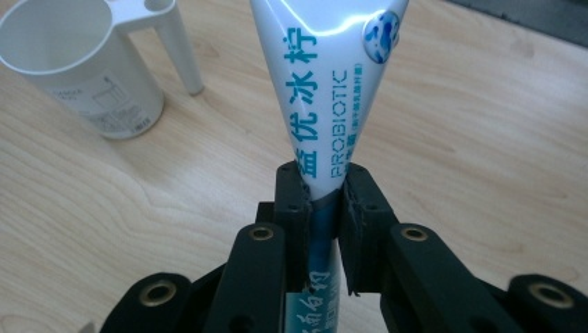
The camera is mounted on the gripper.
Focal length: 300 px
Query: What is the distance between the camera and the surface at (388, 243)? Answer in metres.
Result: It's roughly 0.072 m from the lens.
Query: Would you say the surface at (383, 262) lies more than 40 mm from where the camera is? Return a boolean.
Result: true
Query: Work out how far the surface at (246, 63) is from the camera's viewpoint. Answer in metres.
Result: It's roughly 0.308 m from the lens.
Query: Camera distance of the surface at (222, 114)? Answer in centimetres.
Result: Its depth is about 28.4 cm.
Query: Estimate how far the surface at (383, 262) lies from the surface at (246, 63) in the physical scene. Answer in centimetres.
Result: ~27.5 cm
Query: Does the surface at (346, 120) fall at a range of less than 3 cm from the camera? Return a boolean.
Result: false
